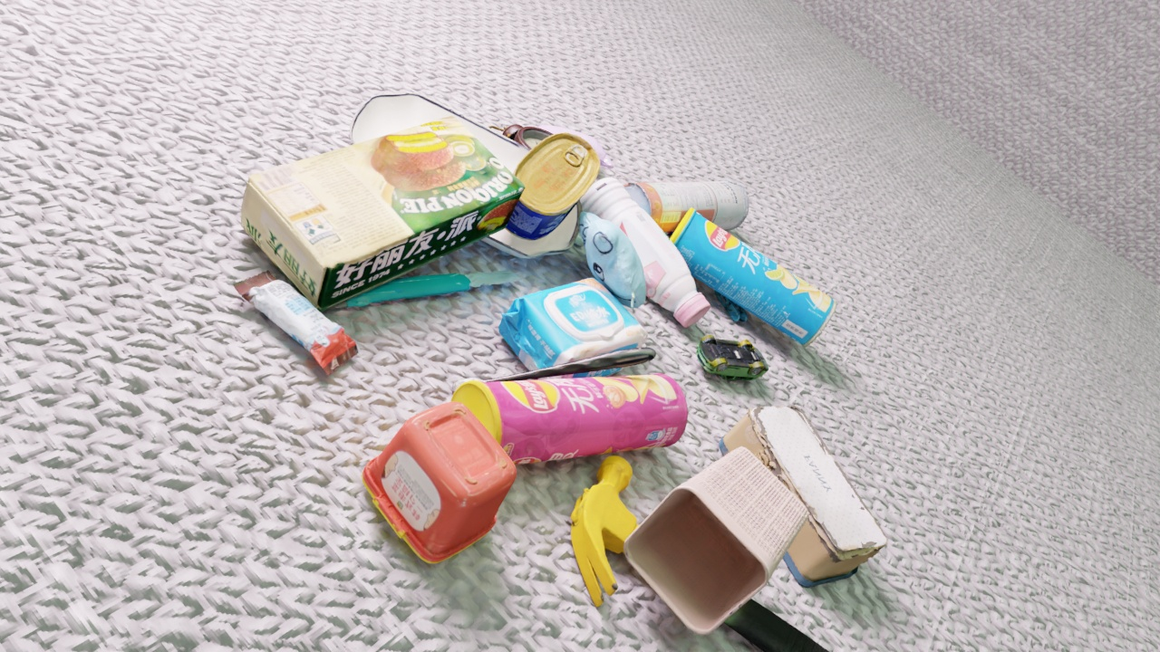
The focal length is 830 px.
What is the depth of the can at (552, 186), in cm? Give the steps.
Edge pixels: (581, 138), (511, 232)
True size ~ 12.7 cm
Apparent size = sqrt((581 - 511)**2 + (232 - 138)**2) = 117 px
Depth = focal length * true size / apparent size = 830 * 12.7 / 117 = 90.1 cm
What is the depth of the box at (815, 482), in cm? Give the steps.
Edge pixels: (746, 414), (853, 573)
True size ~ 18.5 cm
Apparent size = sqrt((853 - 746)**2 + (573 - 414)**2) = 192 px
Depth = focal length * true size / apparent size = 830 * 18.5 / 192 = 80.0 cm
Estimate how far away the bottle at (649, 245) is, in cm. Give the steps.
Edge pixels: (594, 182), (697, 321)
True size ~ 20.2 cm
Apparent size = sqrt((697 - 594)**2 + (321 - 182)**2) = 173 px
Depth = focal length * true size / apparent size = 830 * 20.2 / 173 = 96.9 cm
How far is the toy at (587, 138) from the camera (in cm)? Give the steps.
Edge pixels: (541, 124), (610, 167)
True size ~ 10.8 cm
Apparent size = sqrt((610 - 541)**2 + (167 - 124)**2) = 81 px
Depth = focal length * true size / apparent size = 830 * 10.8 / 81 = 110.7 cm
